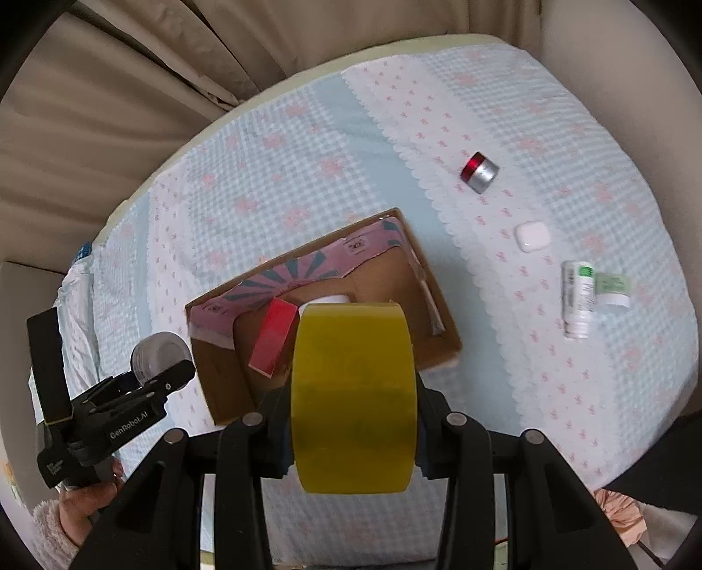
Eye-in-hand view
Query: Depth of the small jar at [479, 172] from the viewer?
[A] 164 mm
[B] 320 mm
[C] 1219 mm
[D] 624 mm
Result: [B] 320 mm
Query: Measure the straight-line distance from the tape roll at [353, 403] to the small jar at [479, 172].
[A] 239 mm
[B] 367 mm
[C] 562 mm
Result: [B] 367 mm
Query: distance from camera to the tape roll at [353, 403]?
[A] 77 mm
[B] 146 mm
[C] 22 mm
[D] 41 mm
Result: [A] 77 mm
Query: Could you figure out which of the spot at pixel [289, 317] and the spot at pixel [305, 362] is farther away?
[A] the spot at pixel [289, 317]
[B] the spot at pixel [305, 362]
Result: [A] the spot at pixel [289, 317]
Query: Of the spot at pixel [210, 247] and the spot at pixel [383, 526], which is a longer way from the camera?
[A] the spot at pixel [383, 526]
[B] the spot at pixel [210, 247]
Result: [B] the spot at pixel [210, 247]
